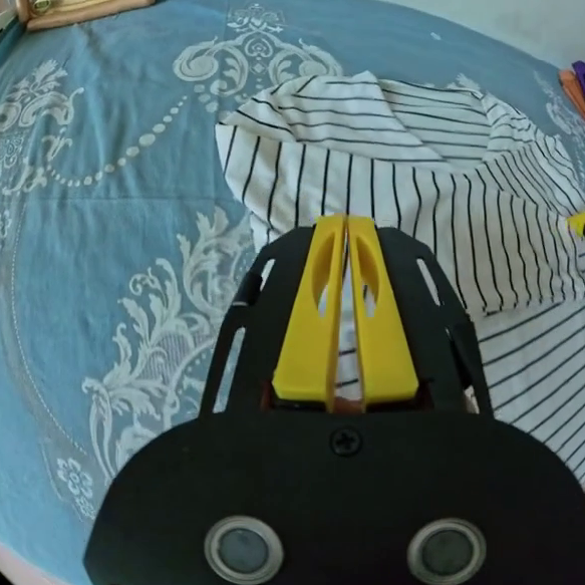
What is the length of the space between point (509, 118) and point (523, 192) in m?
0.217

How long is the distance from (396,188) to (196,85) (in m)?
0.373

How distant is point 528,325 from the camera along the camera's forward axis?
0.325 m

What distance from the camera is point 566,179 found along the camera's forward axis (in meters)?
0.389

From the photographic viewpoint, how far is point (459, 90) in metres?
0.433

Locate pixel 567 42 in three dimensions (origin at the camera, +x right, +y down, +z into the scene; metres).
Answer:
(1.156, -1.018, 0.470)

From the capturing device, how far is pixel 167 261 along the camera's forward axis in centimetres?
31.8

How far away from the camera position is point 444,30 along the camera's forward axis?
19.75 inches

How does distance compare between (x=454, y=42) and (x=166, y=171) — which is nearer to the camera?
(x=166, y=171)

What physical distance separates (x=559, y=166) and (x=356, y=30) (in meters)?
0.587

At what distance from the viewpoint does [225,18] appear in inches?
16.71

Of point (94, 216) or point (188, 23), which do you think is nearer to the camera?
point (94, 216)

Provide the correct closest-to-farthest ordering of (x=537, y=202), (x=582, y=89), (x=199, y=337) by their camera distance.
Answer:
1. (x=199, y=337)
2. (x=537, y=202)
3. (x=582, y=89)

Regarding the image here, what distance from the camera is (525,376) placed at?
307 millimetres

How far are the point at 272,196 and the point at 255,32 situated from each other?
1.381 ft

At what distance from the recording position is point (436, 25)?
1.651 ft

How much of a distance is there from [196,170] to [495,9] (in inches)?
44.61

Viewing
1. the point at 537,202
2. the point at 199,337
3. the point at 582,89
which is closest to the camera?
the point at 199,337

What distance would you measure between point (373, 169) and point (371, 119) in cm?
11.2

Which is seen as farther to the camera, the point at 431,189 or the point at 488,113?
the point at 488,113

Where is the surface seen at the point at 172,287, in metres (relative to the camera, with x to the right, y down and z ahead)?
(-0.137, -0.001, 0.312)

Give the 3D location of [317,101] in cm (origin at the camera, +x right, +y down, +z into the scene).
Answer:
(3.1, -30.7, 38.8)

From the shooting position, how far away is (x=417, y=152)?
379 millimetres
